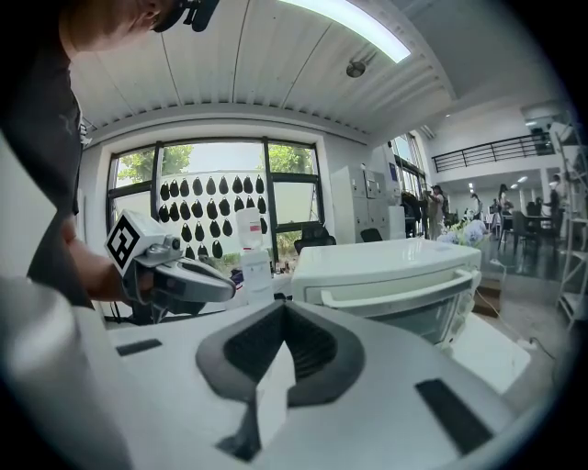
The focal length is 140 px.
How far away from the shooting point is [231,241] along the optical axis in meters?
1.998

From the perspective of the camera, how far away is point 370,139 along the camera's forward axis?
2402 millimetres

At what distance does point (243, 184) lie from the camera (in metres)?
2.018

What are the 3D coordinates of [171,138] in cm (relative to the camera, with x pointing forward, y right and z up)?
(147.1, -173.5, 145.0)

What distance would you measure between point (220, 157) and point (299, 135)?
4.412 feet

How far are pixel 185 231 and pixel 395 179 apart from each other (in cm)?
454.0

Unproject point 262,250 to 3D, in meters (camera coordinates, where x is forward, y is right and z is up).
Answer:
(1.574, -0.282, -0.181)

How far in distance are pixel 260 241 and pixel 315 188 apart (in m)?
1.471

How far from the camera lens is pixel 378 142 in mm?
2270

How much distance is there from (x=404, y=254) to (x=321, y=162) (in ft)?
8.091

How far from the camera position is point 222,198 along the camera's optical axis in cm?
192.1

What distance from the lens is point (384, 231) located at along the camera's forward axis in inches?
77.72

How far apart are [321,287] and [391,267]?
0.395ft

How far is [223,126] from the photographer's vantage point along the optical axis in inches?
62.08

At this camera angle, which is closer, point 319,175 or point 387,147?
point 319,175

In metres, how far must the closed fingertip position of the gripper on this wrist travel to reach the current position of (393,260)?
0.238

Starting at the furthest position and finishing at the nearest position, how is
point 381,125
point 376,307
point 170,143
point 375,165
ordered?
point 375,165 → point 381,125 → point 170,143 → point 376,307

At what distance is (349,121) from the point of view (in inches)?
80.65

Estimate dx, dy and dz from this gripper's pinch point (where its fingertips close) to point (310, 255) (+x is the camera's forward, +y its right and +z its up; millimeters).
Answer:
(233, 67, 0)

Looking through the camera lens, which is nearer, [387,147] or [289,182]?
[289,182]

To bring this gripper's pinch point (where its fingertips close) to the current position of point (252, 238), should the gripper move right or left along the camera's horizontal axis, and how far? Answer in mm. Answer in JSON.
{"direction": "left", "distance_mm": 380}

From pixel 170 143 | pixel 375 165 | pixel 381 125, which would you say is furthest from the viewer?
pixel 375 165

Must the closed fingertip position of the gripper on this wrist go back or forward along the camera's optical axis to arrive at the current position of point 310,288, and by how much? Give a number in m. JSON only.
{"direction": "forward", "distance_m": 0.102}

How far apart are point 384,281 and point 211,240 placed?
2111 mm

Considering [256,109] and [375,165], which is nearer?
[256,109]

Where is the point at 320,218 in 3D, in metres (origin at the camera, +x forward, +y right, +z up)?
(2.425, 0.591, 0.275)

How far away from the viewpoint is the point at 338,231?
6.822 ft
